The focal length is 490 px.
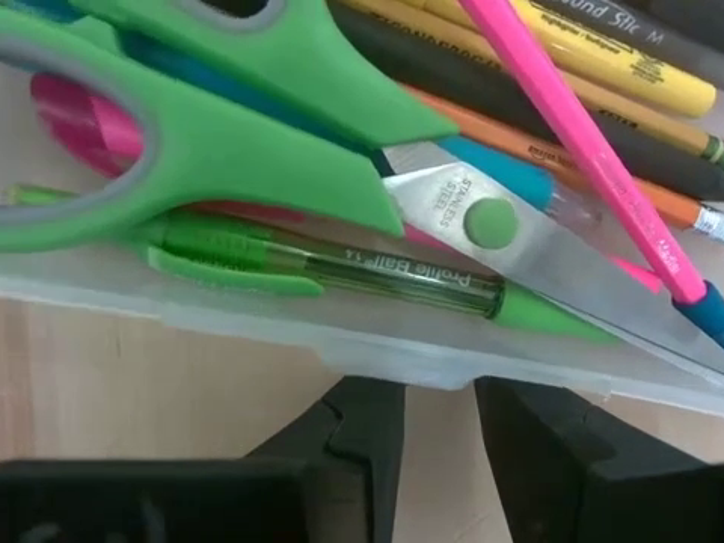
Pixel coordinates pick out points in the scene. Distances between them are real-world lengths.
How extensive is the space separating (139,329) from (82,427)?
0.021m

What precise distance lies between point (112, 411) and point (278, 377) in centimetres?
3.3

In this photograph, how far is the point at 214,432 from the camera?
0.103 meters

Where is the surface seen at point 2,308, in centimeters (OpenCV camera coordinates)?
(-7.1, 0.7, 10.1)

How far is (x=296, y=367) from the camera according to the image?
0.107m

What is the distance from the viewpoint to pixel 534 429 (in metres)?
0.071

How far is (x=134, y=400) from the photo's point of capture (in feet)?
0.334

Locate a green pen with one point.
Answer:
(335, 272)

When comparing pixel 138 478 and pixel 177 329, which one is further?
pixel 177 329

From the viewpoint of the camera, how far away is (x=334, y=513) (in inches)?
1.67

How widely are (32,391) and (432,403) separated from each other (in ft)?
0.268

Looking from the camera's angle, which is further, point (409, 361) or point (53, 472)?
point (409, 361)

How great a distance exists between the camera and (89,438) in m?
0.099

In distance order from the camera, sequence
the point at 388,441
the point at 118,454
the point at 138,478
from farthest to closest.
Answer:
the point at 118,454
the point at 388,441
the point at 138,478

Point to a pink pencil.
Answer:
[575, 144]

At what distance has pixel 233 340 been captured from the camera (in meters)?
0.105

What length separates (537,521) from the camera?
7.1cm

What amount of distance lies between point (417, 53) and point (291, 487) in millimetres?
87

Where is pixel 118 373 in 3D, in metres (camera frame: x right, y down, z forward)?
(-0.049, 0.021, 0.102)
